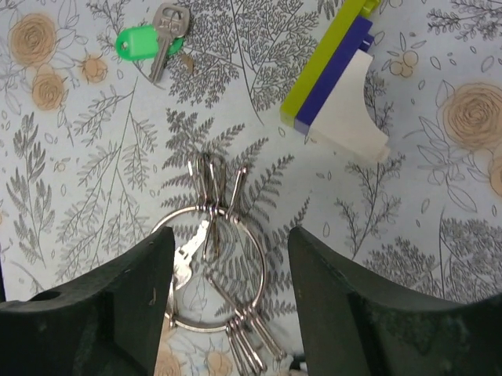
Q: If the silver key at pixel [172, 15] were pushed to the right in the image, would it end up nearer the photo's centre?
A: yes
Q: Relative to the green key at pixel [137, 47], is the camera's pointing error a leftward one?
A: no
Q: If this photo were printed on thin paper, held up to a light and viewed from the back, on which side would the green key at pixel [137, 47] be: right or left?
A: right
